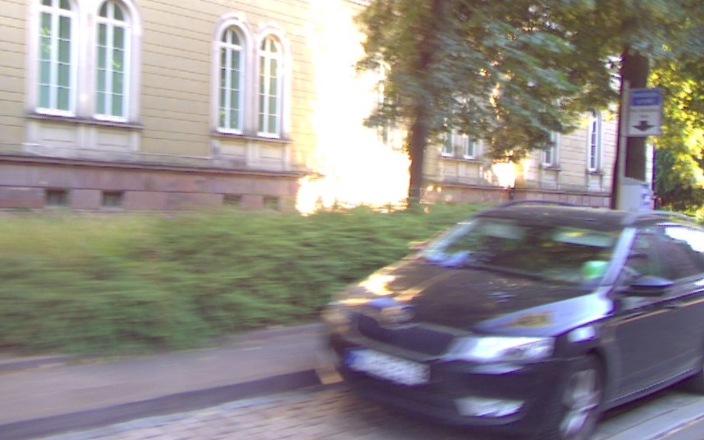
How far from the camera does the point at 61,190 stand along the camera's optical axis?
782 inches

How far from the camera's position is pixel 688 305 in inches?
259

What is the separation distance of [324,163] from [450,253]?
71.1 ft

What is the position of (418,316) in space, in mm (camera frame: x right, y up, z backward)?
(393, -584, -5279)

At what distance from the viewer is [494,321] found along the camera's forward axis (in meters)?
5.09

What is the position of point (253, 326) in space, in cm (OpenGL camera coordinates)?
(-89, -91, -720)

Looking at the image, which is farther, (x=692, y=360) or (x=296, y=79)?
(x=296, y=79)

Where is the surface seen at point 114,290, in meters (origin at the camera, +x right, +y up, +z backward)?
(-1.84, -0.53, -6.12)

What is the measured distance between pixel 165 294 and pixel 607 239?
3.34 m

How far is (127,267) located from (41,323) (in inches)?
52.8

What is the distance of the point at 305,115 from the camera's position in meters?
27.3

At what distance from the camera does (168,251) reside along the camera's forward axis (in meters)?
7.55

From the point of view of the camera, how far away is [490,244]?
24.4ft

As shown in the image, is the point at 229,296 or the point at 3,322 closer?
the point at 3,322

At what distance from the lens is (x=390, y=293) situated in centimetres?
548

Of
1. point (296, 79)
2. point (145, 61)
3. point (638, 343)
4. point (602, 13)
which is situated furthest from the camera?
point (296, 79)

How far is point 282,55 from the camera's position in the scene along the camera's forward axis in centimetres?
2651

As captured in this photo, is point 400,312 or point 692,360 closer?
point 400,312

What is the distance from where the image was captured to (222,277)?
704cm

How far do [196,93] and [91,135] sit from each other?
401 cm

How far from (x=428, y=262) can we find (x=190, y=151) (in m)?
18.0

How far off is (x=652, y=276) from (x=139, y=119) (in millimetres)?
17838

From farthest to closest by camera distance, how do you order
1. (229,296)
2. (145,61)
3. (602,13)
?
(145,61) > (602,13) > (229,296)
